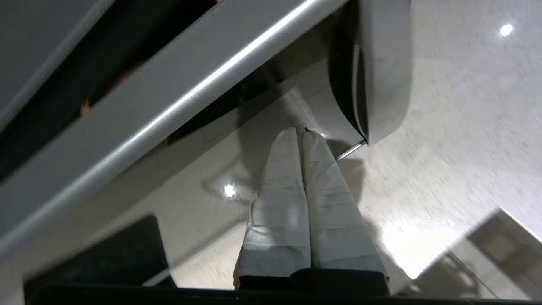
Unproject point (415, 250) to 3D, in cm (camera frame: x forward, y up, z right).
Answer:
(29.7, -10.7, 15.7)

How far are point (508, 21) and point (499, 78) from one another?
0.223 ft

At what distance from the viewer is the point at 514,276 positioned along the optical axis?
274mm

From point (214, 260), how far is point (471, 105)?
1.221 ft

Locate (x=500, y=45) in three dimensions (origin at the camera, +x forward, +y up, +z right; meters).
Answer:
(0.302, 0.121, 0.257)

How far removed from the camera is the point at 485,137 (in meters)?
0.29

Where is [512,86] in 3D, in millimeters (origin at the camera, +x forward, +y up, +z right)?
(292, 73, 261)

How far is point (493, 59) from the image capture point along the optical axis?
0.30 meters

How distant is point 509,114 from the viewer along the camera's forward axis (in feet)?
0.94

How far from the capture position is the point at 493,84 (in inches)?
11.73

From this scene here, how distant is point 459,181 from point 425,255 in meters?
0.09

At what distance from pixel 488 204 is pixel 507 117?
0.10 metres

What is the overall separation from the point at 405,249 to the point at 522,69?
0.767 feet

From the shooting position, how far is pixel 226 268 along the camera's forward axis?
14.56 inches

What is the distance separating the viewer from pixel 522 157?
27.7cm

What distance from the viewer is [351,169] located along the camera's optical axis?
0.34 metres

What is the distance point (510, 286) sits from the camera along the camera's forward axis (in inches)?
10.74
